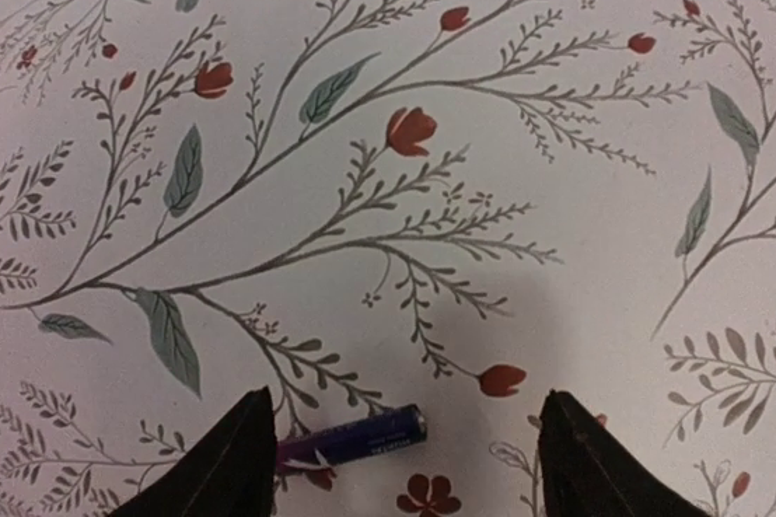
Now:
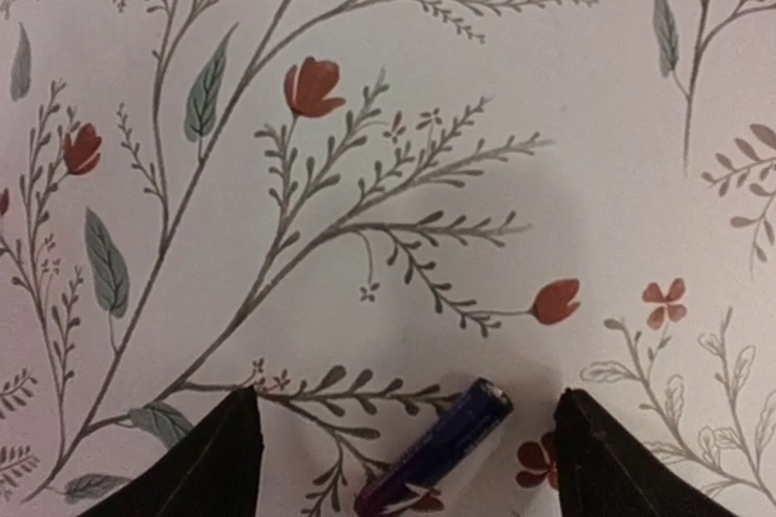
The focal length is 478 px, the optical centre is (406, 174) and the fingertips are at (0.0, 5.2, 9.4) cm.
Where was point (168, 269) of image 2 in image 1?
[232, 203]
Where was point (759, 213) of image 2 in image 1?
[697, 400]
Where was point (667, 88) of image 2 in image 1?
[673, 267]
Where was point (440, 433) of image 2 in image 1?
[362, 427]
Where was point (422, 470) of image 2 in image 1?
[334, 446]
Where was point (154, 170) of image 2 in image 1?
[262, 126]
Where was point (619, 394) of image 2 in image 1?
[509, 478]
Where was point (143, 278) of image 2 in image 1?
[209, 199]
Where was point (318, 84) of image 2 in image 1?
[415, 131]
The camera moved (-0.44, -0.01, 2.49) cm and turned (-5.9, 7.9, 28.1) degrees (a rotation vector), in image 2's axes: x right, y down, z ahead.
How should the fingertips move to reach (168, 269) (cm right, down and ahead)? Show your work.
In image 1: (232, 203)
Lens distortion: too large to triangulate
Depth by eye ≈ 11.0 cm
Right of the camera ≈ -6.0 cm
Down from the camera ≈ 2.4 cm
From the fingertips = (right, down, depth) − fingertips = (-6.0, 2.4, 11.0) − (0.0, 5.2, 9.4) = (-6.0, -2.8, 1.6) cm
Between the fingers? no
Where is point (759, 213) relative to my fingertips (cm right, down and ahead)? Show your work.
In image 1: (697, 400)
Lens distortion: too large to triangulate
Depth by eye ≈ 9.5 cm
Right of the camera ≈ 8.6 cm
Down from the camera ≈ 1.0 cm
From the fingertips = (right, down, depth) − fingertips = (8.6, 1.0, 9.5) − (0.0, 5.2, 9.4) = (8.6, -4.2, 0.1) cm
Between the fingers? no
